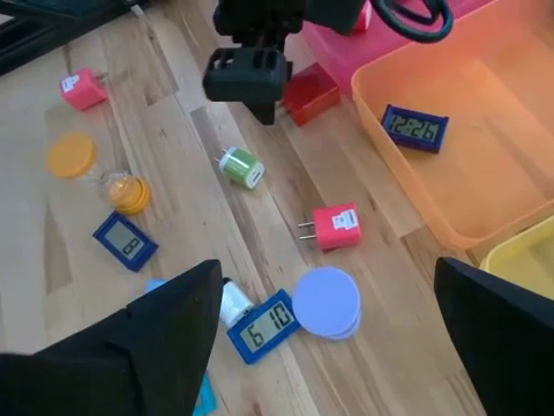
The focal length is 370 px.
If this picture were rotated 90 degrees counterclockwise, which of the blue digital clock or the pink plug adapter would be further left? -> the pink plug adapter
With image rows numbered from the top starting at zero, is the row number of the pink plug adapter smaller than that of the blue digital clock? -> yes
If you push the blue digital clock sideways from its left side, as seen from the camera, does it move away from the gripper or toward the gripper? -> toward the gripper
If the robot turned its wrist camera as little as possible so that the orange tray @ (524, 138) just slipped out of view, would it turn right or left? -> left
